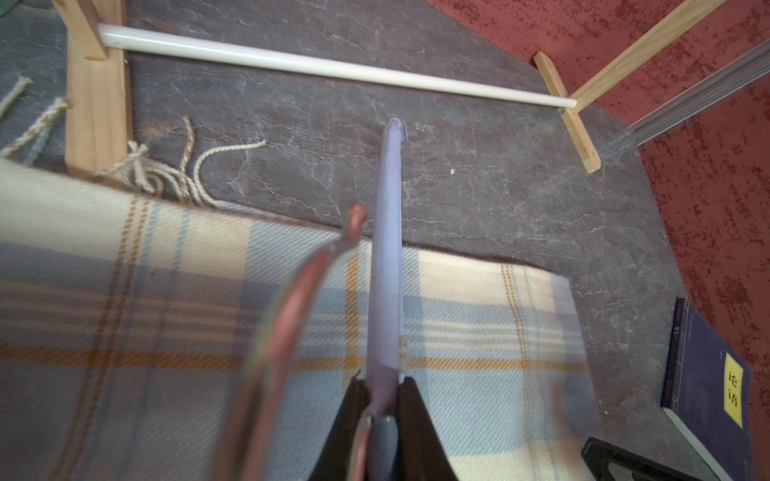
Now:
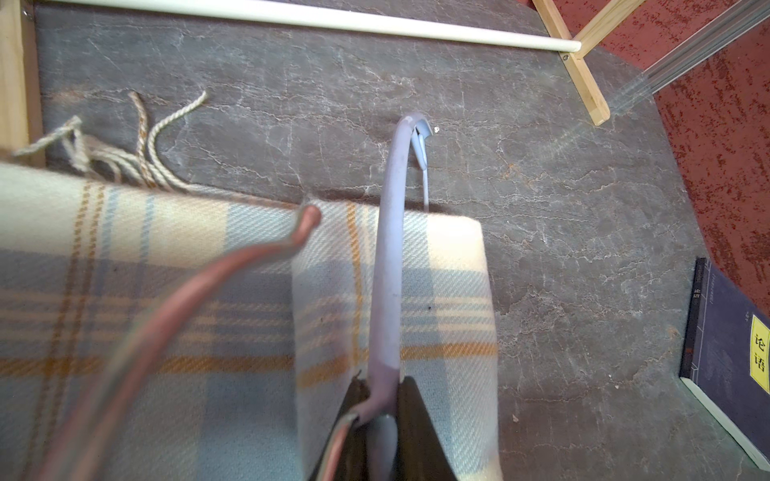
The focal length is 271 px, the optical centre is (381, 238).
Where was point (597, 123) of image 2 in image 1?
[589, 171]
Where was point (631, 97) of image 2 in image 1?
[618, 148]
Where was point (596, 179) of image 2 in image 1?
[588, 222]
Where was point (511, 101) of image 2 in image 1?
[515, 148]
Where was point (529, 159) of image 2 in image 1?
[531, 201]
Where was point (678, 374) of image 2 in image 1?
[660, 404]
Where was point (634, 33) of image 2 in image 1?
[622, 93]
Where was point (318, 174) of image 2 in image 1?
[353, 207]
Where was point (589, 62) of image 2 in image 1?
[583, 116]
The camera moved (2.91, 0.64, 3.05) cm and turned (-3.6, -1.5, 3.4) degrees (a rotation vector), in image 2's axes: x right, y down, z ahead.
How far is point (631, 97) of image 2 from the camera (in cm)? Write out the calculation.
Same point in image 1: (618, 148)
Lens distortion: small, but non-square pixels can throw off triangulation
Depth by eye ≈ 45.0 cm
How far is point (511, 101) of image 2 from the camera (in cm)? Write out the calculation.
Same point in image 1: (515, 148)
Lens distortion: small, but non-square pixels can throw off triangulation
Depth by eye ≈ 33.3 cm
